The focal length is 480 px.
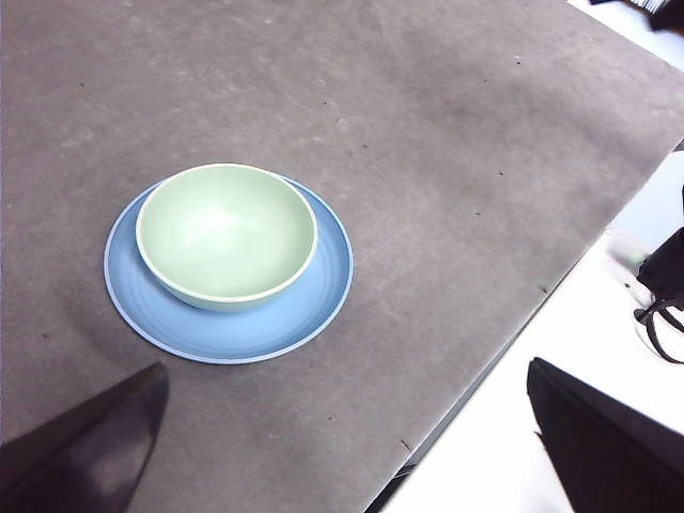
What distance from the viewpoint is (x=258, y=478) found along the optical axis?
0.336 meters

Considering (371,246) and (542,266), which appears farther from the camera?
(542,266)

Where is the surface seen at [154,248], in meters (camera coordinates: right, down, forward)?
(-0.154, -0.007, 0.385)

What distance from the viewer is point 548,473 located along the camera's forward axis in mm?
379

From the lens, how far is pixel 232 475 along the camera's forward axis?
1.095ft

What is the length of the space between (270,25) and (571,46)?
19.65 inches

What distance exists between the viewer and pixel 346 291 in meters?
0.418

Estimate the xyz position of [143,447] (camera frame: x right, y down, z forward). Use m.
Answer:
(-0.046, 0.043, 0.110)

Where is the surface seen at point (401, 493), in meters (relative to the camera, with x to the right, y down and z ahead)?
(0.037, 0.170, 0.351)

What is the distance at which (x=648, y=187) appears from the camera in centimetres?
62.2

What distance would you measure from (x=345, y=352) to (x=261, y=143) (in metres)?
0.255

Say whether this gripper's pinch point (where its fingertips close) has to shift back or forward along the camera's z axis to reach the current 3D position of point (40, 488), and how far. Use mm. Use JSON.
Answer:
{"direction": "back", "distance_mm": 44}

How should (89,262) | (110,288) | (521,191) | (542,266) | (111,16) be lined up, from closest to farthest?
(110,288) < (89,262) < (542,266) < (521,191) < (111,16)

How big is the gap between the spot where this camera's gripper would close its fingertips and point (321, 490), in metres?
0.254

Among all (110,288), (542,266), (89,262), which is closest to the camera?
(110,288)

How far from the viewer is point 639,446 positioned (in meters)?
0.081

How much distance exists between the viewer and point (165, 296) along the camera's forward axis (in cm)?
39.7

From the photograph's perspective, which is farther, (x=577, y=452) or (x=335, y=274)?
(x=335, y=274)

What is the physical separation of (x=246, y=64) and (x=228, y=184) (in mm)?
247

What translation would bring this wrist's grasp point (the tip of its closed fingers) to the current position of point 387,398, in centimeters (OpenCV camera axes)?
(2.9, 8.3, 26.5)

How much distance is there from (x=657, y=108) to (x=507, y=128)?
0.982 feet

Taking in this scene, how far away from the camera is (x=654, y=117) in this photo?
734mm

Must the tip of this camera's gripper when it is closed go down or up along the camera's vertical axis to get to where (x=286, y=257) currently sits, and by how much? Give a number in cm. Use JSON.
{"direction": "up", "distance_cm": 3.0}

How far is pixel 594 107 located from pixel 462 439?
560 millimetres

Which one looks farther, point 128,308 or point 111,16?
point 111,16

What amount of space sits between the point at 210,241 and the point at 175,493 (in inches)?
8.26

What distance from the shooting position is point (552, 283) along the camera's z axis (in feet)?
1.622
